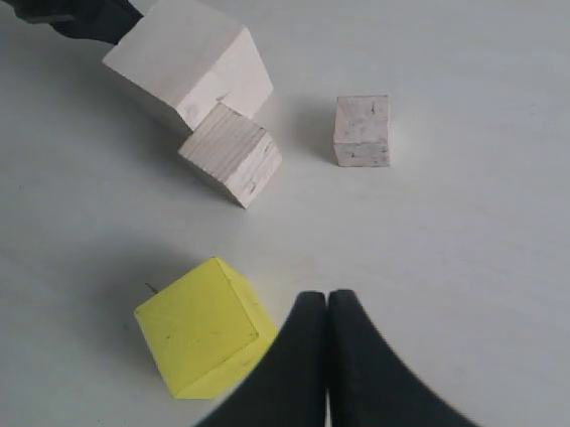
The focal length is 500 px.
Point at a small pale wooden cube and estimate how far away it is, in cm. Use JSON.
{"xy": [361, 136], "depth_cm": 35.3}
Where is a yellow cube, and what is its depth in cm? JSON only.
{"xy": [206, 327], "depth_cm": 29.7}
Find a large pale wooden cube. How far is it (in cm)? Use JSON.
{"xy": [186, 58], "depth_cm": 35.4}
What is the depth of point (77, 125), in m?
0.45
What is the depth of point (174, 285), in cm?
31.2
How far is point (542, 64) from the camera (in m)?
0.39
